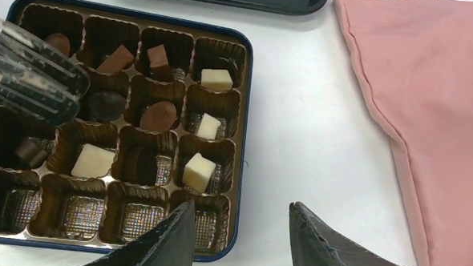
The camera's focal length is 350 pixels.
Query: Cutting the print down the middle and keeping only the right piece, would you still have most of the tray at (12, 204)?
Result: no
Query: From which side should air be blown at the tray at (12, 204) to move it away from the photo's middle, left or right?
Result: right
